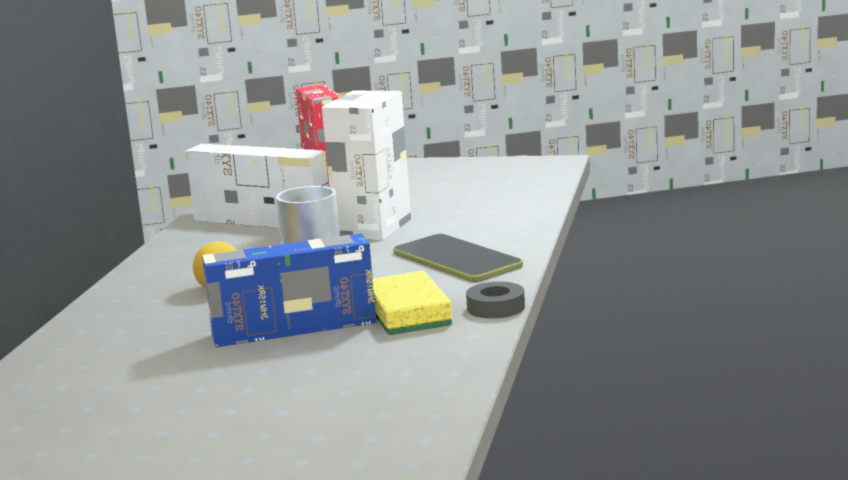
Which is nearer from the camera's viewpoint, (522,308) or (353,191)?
(522,308)

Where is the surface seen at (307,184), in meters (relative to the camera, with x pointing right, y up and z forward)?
(-0.148, 0.070, 1.810)

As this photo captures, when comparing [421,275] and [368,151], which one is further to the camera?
[368,151]

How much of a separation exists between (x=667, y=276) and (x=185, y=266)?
2.639 m

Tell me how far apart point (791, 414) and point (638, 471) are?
1.451ft

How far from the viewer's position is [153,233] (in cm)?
469.2

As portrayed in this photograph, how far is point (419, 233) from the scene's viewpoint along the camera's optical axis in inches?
70.33

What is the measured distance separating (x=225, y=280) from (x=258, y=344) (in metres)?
0.075

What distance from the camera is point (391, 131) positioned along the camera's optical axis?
177.4 cm

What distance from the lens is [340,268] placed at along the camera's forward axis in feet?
4.823

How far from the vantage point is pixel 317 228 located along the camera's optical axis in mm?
1667

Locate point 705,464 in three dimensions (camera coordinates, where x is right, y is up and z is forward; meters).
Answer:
(0.597, -0.476, 3.033)

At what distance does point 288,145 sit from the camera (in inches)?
185.09

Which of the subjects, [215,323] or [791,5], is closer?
[215,323]

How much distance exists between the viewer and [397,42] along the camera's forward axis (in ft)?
15.349

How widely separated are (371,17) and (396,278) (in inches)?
125.50

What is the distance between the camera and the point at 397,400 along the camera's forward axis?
1.305 metres

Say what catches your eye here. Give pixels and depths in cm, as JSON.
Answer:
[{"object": "sponge", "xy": [410, 303], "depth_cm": 146.8}, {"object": "box", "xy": [289, 289], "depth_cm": 146.4}]
